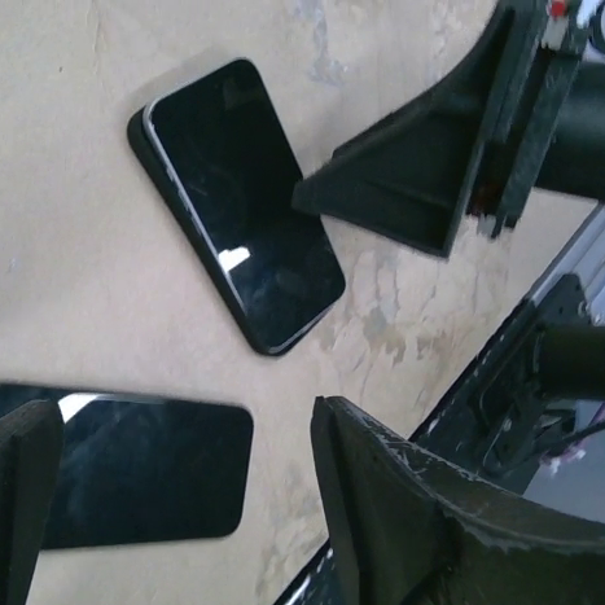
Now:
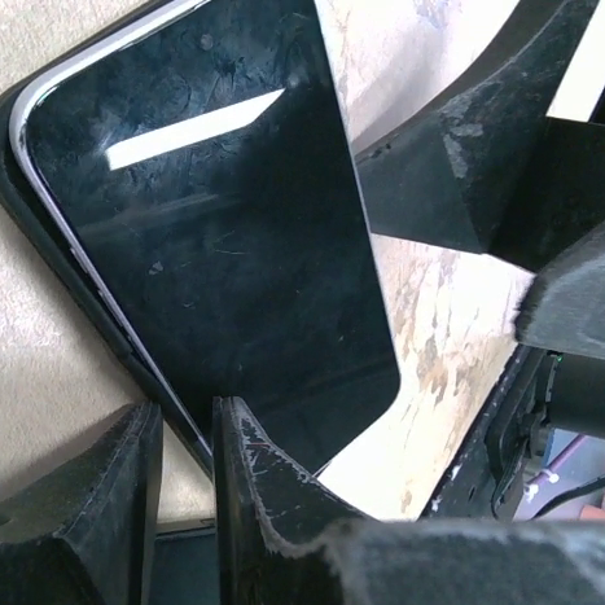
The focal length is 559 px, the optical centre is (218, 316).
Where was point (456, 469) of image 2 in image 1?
[433, 423]
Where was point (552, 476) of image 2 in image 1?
[578, 452]
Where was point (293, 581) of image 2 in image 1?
on the gripper
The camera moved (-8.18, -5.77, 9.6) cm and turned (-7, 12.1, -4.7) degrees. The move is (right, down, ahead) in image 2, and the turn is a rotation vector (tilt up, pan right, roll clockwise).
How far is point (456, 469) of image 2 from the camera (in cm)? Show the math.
Match in image 1: (433, 423)
Lens distortion: small
With the camera's turn undone = (433, 423) rotated by (7, -12.1, 4.7) degrees = (298, 361)
Parallax in x = 298 - 456 = -158 px
Pixels from centre = 298 - 218 = 80 px
Depth = (focal length * move right - pixels from centre * move ahead) / parallax = (559 * (-8.18) - 80 * 9.6) / (-158) = (-4572.62 - 768) / (-158) = -5340.62 / (-158) = 33.8 cm
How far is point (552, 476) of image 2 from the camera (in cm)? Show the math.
Match in image 1: (578, 452)
Lens distortion: small
With the camera's turn undone = (578, 452) rotated by (7, -12.1, 4.7) degrees = (415, 392)
Parallax in x = 415 - 552 = -137 px
Pixels from centre = 415 - 218 = 197 px
Depth = (focal length * move right - pixels from centre * move ahead) / parallax = (559 * (-8.18) - 197 * 9.6) / (-137) = (-4572.62 - 1891.2) / (-137) = -6463.82 / (-137) = 47.2 cm
